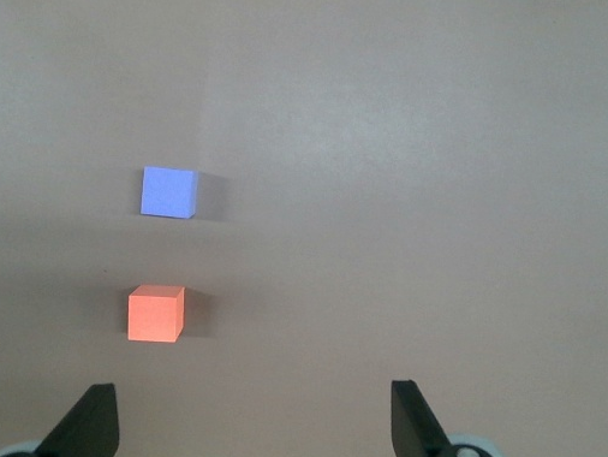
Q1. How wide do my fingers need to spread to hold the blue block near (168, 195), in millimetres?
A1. I'd estimate 66 millimetres.

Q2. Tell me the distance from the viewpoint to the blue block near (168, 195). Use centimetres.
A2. Estimated at 59 centimetres.

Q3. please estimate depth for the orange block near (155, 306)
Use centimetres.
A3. Depth: 60 centimetres.

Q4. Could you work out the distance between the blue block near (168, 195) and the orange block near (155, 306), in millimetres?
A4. Best guess: 145 millimetres.

